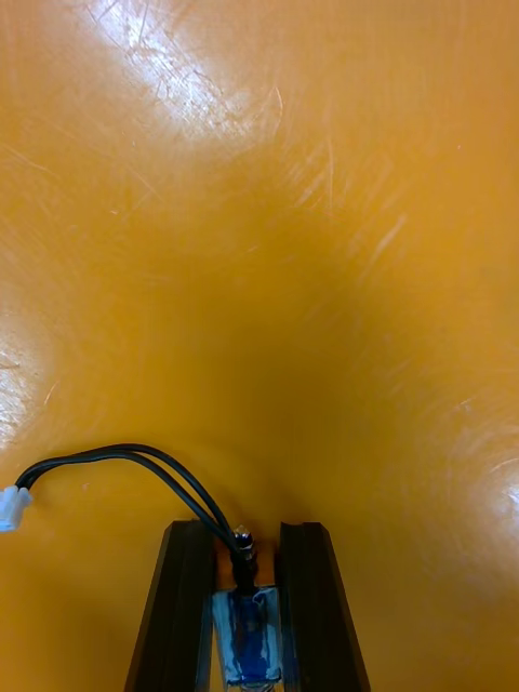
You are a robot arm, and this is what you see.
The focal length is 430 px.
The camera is nine centimetres above the tabletop.
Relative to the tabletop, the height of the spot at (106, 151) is zero centimetres.
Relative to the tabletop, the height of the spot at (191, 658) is four centimetres.
